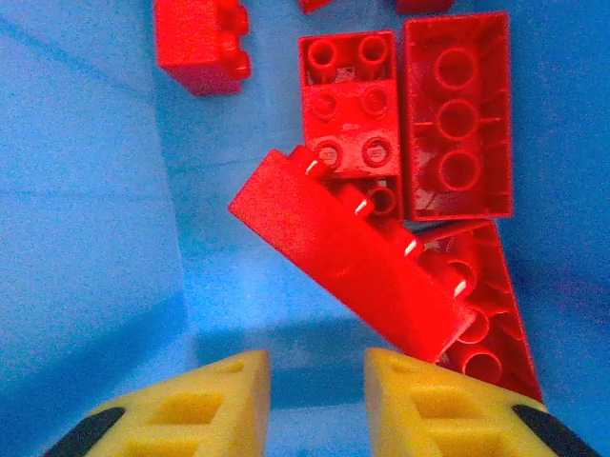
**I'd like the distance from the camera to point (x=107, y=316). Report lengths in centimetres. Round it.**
10 centimetres.

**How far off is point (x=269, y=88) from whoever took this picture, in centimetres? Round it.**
14 centimetres.

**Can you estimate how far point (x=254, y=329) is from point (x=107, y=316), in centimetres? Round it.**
6 centimetres.

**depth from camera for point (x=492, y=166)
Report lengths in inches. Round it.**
5 inches.

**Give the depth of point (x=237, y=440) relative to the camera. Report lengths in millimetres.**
60 millimetres.

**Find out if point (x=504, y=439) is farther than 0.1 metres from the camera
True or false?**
False.

